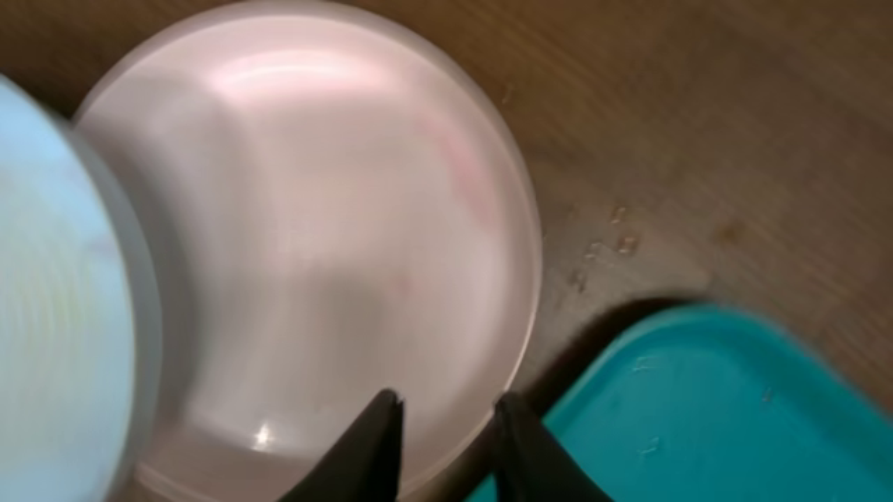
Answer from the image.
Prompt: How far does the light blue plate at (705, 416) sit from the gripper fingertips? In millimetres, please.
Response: 135 mm

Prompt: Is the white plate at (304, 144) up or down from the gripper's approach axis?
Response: up

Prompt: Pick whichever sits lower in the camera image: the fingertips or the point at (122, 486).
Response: the point at (122, 486)

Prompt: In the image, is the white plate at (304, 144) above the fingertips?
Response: yes

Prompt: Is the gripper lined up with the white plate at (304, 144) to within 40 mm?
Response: no

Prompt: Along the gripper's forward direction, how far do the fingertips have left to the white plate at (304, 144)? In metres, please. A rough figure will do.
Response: 0.11 m

